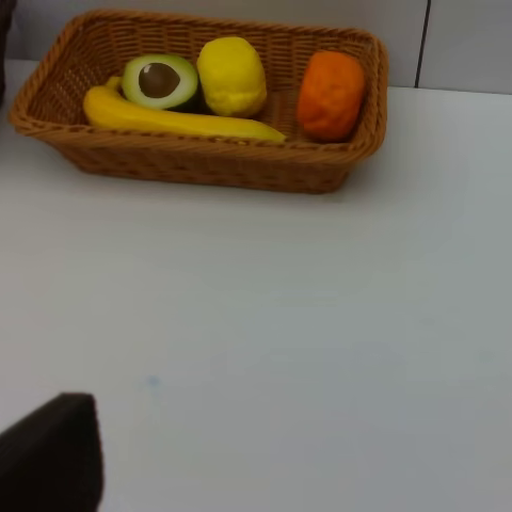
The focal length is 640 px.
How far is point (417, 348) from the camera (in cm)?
45.4
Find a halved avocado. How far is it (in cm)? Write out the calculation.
Location: (161, 82)
Opposite edges: (123, 79), (197, 84)
Size in the image = √((197 - 123)² + (84 - 79)²) = 74 px
Actual size ≈ 6.7 cm
Distance = focal length · actual size / size in the image = 640 · 6.7 / 74 = 57.9 cm
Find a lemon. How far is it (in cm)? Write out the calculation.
Location: (229, 64)
Opposite edges: (223, 37), (242, 116)
Size in the image = √((242 - 223)² + (116 - 37)²) = 81 px
Actual size ≈ 7.3 cm
Distance = focal length · actual size / size in the image = 640 · 7.3 / 81 = 57.7 cm
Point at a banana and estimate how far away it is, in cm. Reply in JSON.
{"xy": [107, 111], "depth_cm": 54.3}
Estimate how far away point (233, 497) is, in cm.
37.6
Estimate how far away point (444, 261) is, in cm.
51.3
